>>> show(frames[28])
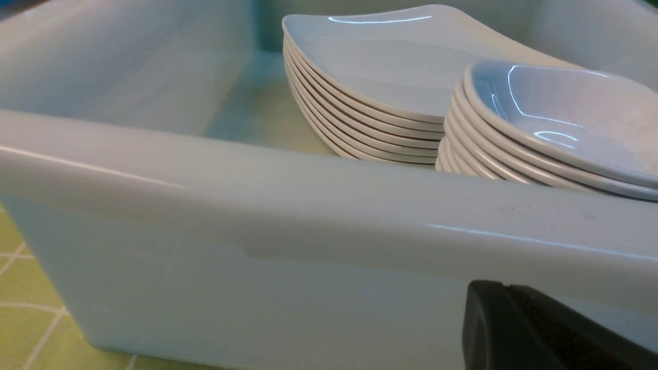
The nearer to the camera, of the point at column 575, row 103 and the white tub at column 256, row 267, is the white tub at column 256, row 267.
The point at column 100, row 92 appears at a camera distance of 22.7 cm.
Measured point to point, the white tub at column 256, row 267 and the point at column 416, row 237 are 6.7 cm apart.
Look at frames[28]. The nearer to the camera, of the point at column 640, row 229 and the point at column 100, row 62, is the point at column 640, row 229.
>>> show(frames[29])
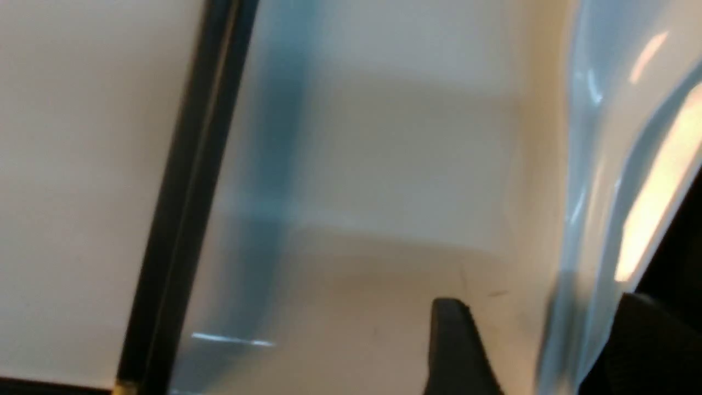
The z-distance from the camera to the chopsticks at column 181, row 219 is 13.9 cm.
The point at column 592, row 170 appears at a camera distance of 13.9 cm.
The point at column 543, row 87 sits 13.2 cm from the camera.
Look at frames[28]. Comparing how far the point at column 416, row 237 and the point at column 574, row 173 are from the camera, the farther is the point at column 574, row 173.
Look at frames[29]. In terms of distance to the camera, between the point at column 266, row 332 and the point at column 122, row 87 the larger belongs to the point at column 266, row 332.
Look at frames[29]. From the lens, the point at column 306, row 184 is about 13.7 cm away.
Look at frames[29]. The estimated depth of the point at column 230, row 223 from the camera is 14.0 cm.
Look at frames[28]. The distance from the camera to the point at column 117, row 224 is 15.0 cm.
